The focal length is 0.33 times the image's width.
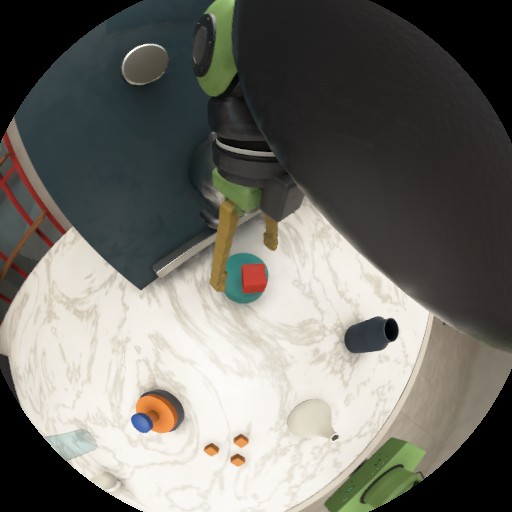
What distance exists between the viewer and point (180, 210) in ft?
1.025

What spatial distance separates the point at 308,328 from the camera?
0.364 metres

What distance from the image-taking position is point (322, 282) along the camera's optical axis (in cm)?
43.2

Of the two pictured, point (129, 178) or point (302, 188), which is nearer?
point (302, 188)

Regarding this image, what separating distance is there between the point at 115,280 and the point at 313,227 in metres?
0.646

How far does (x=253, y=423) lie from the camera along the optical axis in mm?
235

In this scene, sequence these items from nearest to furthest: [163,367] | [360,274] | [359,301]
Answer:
[163,367], [359,301], [360,274]

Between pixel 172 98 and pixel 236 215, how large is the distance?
0.208 m

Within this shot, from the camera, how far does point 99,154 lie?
0.123 m

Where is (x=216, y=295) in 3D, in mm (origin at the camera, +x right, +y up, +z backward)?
(-94, -94, -388)

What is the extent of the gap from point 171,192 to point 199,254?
20.8 centimetres

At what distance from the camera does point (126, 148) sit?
150 millimetres

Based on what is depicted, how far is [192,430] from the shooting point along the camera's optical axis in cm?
20.6

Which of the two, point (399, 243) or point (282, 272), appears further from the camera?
point (282, 272)

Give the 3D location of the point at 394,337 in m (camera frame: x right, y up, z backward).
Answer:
(0.287, -0.169, -0.236)

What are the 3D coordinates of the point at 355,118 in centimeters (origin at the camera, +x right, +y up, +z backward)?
(1.3, 1.7, -1.4)

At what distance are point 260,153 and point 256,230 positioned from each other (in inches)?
16.34

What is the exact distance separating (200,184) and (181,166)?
5.8 cm

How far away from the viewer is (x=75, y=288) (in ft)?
1.062

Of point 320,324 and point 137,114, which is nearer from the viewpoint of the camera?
point 137,114

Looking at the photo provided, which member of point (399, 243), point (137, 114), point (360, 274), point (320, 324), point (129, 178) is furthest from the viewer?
point (360, 274)

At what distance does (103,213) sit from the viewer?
182mm

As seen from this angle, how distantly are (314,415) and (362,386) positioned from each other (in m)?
0.170
